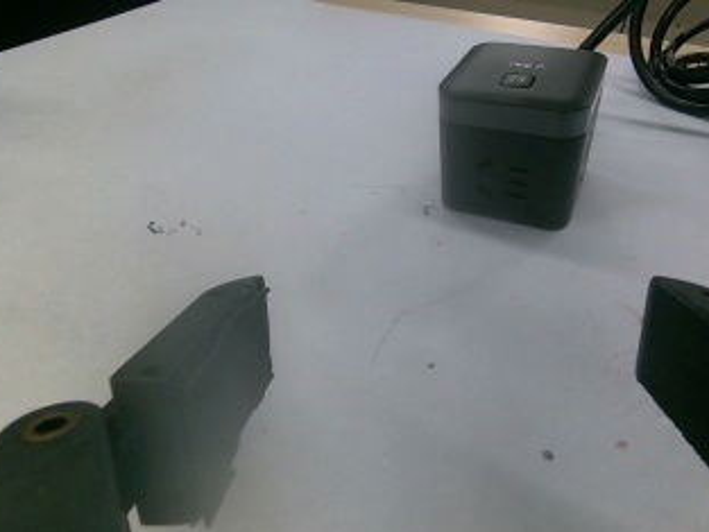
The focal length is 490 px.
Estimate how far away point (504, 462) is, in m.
0.141
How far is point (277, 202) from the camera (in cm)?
24.2
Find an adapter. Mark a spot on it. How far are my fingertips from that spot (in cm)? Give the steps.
Where the fingertips would meet: pixel (448, 299), depth ≈ 11.2 cm
Adapter: pixel (522, 89), depth ≈ 18.5 cm
Forward = object depth - fingertip depth = 18.5 - 11.2 = 7.3 cm
Right of the fingertips ≈ 3.4 cm
Down from the fingertips ≈ -7.5 cm
Total distance = sqrt(forward^2 + right^2 + down^2) = sqrt(7.3^2 + 3.4^2 + (-7.5)^2) = 11.0 cm
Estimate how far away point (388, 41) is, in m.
0.387
